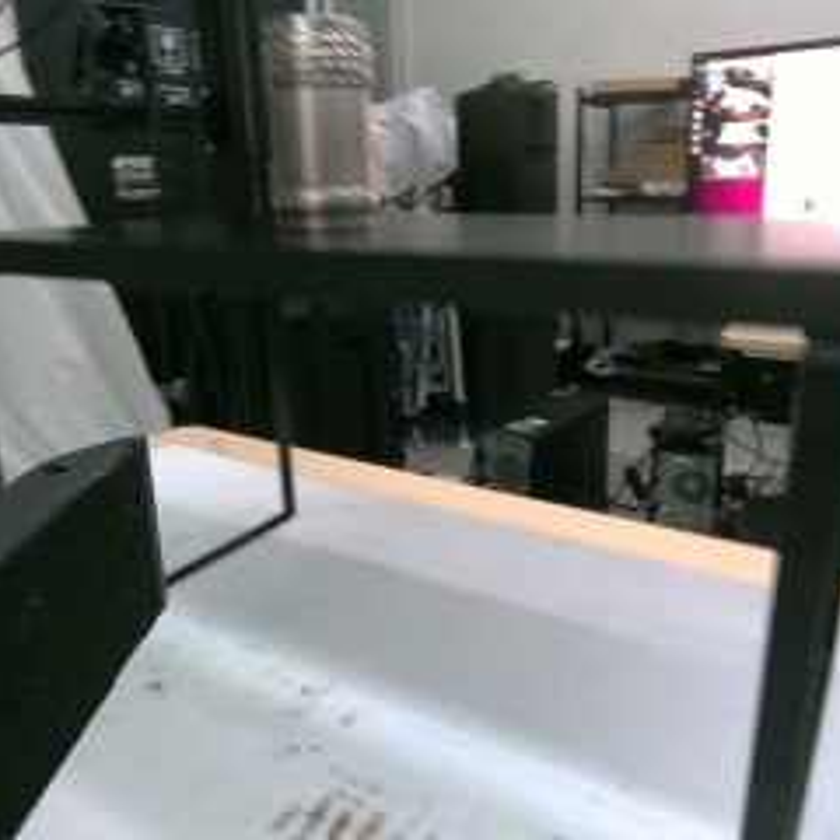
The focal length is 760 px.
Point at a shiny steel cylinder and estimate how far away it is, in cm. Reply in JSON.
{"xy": [316, 50], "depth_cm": 28.4}
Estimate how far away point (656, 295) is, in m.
0.18
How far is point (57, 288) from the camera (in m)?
1.83
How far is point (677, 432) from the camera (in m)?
1.69
